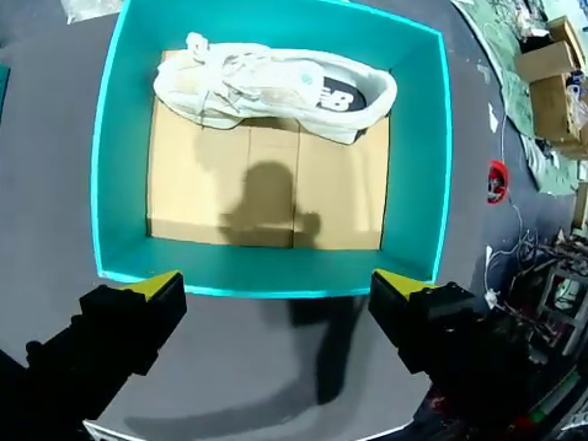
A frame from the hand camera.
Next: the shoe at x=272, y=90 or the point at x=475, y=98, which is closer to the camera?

The shoe at x=272, y=90 is closer to the camera.

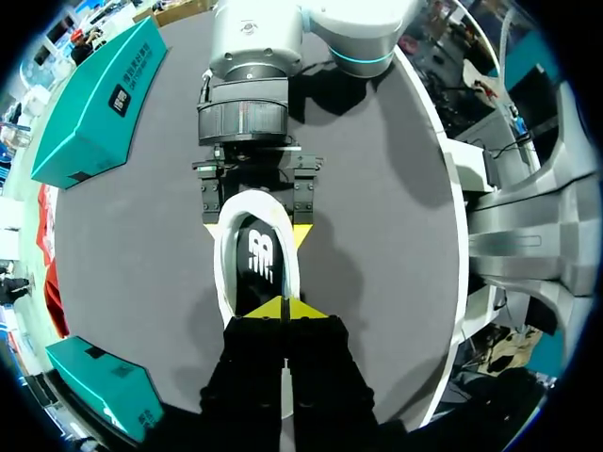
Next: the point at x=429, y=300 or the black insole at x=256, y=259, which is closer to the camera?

The black insole at x=256, y=259 is closer to the camera.

